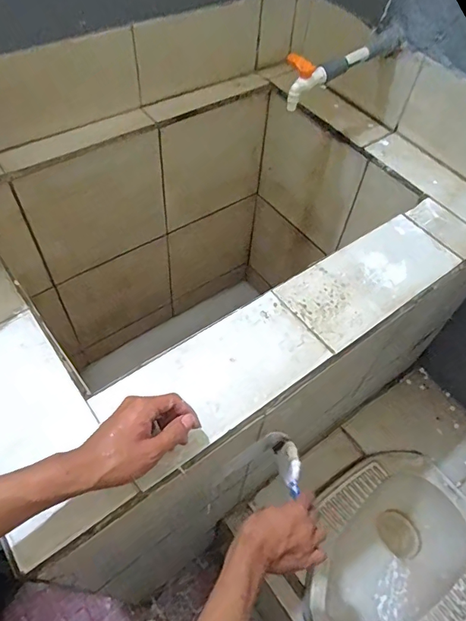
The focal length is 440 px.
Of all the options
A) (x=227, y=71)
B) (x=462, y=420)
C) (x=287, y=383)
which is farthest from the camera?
(x=462, y=420)

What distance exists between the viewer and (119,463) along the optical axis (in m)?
0.43

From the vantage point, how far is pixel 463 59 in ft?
2.59

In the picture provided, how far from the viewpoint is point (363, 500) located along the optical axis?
3.297 ft

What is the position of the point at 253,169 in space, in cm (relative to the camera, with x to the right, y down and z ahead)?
(5.5, -37.8, 118.4)

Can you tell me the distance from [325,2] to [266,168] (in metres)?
0.40

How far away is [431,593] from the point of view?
0.94 meters

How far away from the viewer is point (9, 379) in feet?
1.90

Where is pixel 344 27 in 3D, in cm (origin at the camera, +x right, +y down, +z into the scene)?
(26.5, -67.4, 105.3)

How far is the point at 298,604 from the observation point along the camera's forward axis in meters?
0.90

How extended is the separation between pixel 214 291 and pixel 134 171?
595 millimetres

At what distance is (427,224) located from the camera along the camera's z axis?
30.90 inches

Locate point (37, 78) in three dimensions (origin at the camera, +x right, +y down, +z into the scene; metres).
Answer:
(-0.350, -0.414, 0.789)

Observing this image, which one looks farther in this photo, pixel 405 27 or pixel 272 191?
pixel 272 191

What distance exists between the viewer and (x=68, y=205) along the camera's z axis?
925mm

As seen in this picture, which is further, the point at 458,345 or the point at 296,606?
the point at 458,345

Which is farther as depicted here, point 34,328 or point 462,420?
point 462,420

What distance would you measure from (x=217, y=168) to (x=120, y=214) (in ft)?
0.90

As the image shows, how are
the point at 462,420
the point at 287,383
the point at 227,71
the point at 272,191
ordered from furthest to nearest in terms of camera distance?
the point at 272,191, the point at 462,420, the point at 227,71, the point at 287,383

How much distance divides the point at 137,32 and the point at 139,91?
0.11 m

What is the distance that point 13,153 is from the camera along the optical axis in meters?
0.84

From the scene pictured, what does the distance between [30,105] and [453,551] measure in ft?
4.24

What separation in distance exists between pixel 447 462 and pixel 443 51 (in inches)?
35.13
